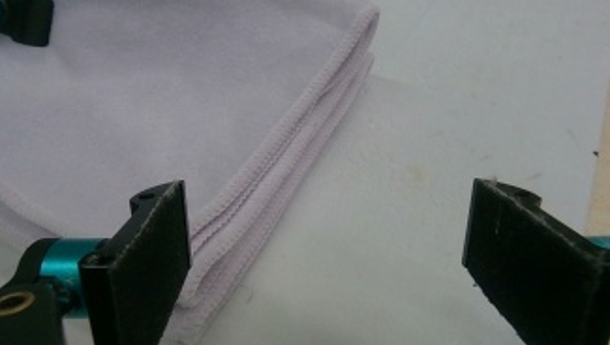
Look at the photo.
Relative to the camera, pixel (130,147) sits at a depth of 0.195 m.
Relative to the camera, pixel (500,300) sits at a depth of 0.090 m.
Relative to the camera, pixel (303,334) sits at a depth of 0.143 m.
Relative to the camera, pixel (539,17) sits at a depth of 0.306 m.
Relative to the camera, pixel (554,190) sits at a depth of 0.190 m.
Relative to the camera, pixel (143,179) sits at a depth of 0.184 m.
